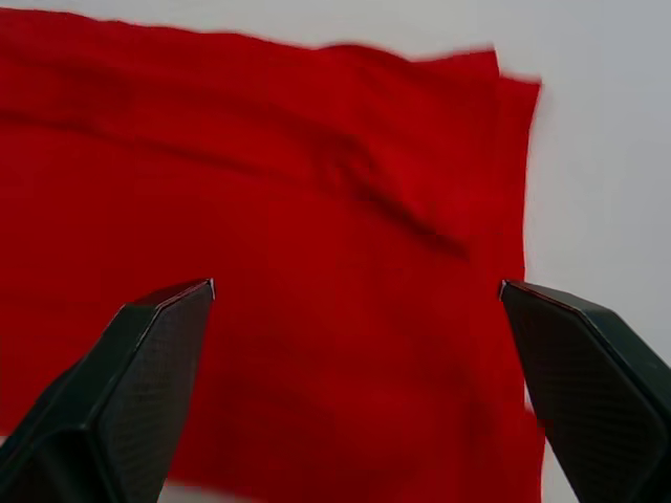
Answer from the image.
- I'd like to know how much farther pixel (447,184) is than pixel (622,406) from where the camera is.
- 11.2 cm
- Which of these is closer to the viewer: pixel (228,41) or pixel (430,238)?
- pixel (430,238)
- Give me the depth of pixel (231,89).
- 20.4 cm
